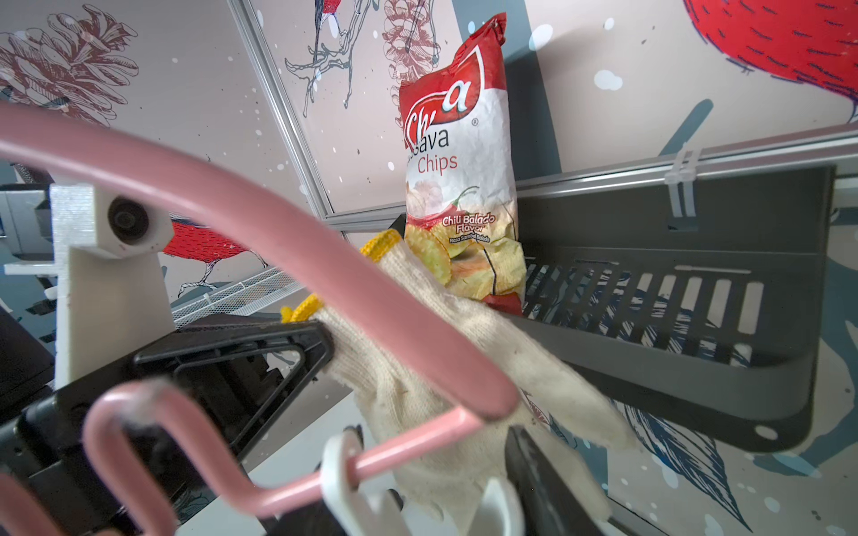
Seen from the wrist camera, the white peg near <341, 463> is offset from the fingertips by 1 in to the left.
